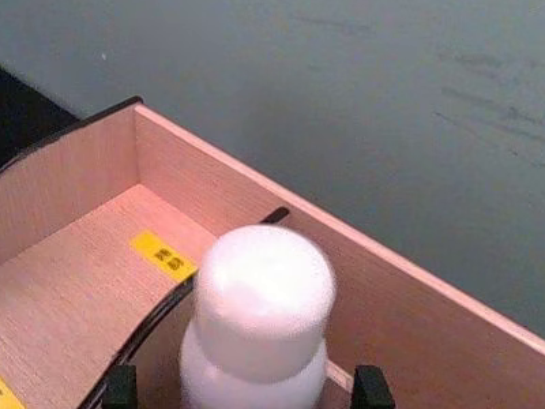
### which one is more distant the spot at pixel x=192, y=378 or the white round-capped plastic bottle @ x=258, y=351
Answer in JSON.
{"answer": "spot at pixel x=192, y=378"}

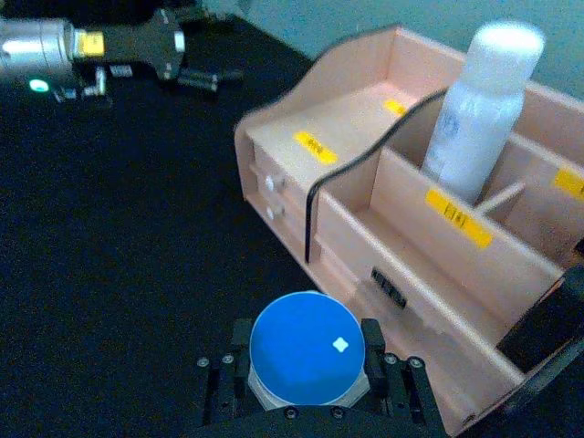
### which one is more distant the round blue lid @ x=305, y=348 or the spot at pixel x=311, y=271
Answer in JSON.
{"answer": "spot at pixel x=311, y=271"}

